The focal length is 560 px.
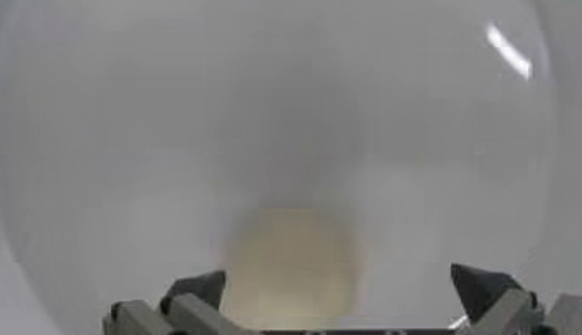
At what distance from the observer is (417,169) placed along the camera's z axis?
13.18 inches

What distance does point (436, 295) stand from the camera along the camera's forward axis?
1.133 feet

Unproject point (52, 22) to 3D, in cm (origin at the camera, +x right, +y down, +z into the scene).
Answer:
(-11.5, -7.0, 27.1)

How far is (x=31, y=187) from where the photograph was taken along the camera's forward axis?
0.278 m

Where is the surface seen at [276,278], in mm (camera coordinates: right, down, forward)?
(-7, 61, 307)

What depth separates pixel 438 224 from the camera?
1.113 ft

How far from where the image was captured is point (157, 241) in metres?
0.304

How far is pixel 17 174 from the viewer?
27.5 cm

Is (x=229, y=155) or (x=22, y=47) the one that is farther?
(x=229, y=155)

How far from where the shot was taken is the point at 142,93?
0.293 meters

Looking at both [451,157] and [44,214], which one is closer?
[44,214]

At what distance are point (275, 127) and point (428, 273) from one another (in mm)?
132

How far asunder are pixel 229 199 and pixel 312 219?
0.161 ft

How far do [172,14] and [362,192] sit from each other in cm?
14.7

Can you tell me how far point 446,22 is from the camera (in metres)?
0.323

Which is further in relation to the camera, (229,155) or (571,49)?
(571,49)

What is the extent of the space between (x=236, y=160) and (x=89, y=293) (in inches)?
4.03

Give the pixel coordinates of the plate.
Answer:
(113, 51)
